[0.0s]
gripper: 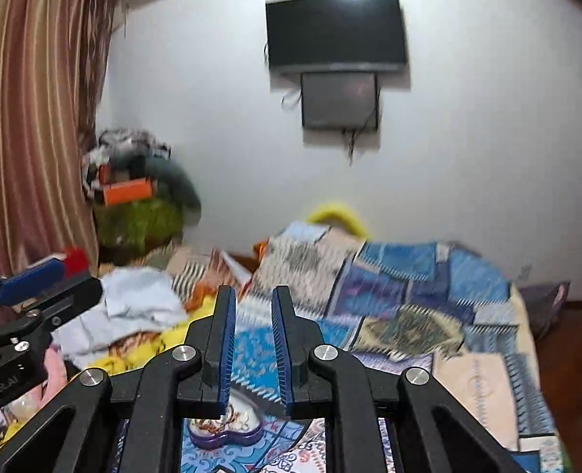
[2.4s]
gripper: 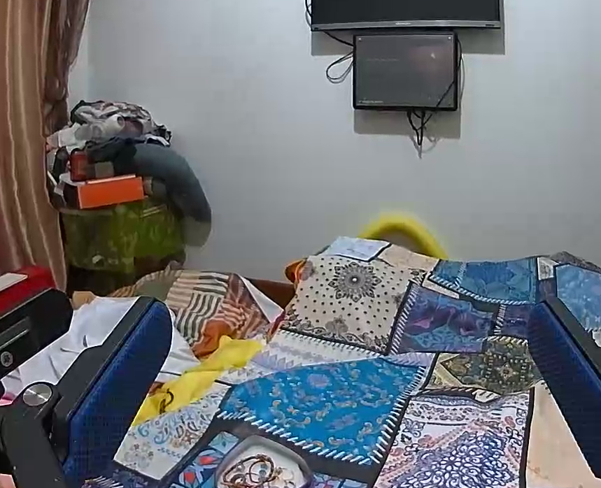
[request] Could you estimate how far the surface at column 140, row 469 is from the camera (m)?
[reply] 0.47
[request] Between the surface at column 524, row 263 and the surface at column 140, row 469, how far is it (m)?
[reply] 0.92
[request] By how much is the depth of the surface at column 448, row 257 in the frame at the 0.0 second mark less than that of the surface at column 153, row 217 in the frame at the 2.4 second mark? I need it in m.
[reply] 0.93
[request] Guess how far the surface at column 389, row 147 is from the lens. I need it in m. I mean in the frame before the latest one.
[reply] 1.44
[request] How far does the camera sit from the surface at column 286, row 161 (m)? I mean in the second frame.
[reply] 1.78
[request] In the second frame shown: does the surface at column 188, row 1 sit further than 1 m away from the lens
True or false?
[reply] true
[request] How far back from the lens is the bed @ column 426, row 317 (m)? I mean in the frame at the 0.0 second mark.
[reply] 0.61
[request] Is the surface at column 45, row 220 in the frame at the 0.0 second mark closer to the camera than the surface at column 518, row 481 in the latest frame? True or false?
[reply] false
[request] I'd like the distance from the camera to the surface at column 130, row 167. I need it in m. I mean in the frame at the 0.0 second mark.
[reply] 1.48
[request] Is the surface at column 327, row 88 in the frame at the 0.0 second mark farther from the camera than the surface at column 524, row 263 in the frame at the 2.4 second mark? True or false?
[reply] true
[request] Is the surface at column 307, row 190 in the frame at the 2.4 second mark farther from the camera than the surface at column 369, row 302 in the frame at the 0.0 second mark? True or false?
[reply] true
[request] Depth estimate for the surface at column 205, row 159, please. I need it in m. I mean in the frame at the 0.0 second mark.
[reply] 1.76
